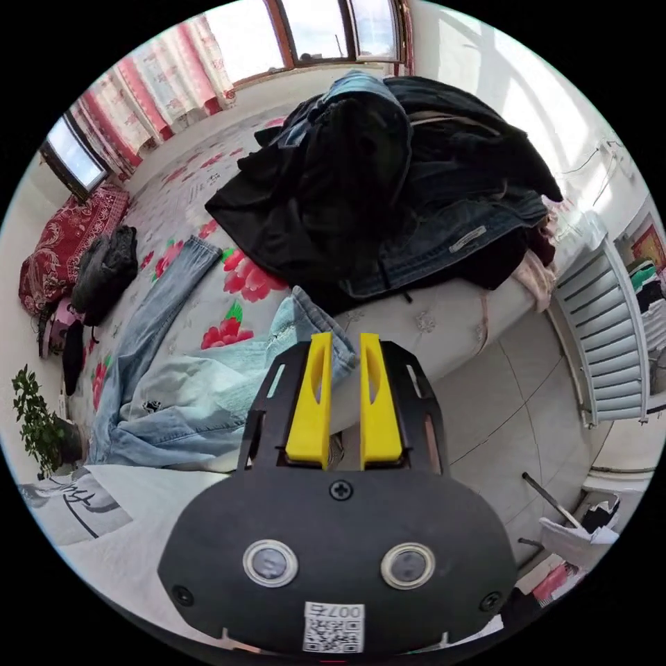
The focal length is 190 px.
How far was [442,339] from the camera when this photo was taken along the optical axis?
0.308 m

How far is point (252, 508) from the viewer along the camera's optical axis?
0.039 metres

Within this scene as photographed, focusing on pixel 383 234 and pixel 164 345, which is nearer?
pixel 383 234

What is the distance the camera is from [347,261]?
0.278 m

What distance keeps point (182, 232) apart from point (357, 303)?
2.225 feet

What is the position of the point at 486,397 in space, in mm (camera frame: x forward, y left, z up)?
(1037, -1003, -373)

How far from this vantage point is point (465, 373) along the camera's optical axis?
1104mm

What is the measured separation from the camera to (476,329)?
31.2cm

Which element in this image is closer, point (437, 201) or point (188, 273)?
point (437, 201)

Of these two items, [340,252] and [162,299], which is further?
[162,299]

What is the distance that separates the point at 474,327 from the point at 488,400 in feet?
3.701

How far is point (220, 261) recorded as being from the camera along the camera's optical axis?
0.414 m

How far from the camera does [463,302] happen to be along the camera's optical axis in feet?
1.038

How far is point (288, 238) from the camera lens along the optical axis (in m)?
0.323

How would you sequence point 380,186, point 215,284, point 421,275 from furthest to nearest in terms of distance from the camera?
point 215,284
point 421,275
point 380,186

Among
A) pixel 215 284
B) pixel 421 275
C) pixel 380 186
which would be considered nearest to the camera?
pixel 380 186

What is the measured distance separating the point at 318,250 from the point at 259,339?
18.5cm

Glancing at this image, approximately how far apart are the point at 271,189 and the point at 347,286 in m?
0.403

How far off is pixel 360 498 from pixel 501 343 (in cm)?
158.9

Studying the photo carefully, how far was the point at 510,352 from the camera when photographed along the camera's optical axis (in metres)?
1.075

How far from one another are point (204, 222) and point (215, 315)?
39.1 cm

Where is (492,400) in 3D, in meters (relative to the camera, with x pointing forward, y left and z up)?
(1.024, -1.056, -0.396)

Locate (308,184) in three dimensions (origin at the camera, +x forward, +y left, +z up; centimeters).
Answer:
(27.1, 4.8, 27.1)
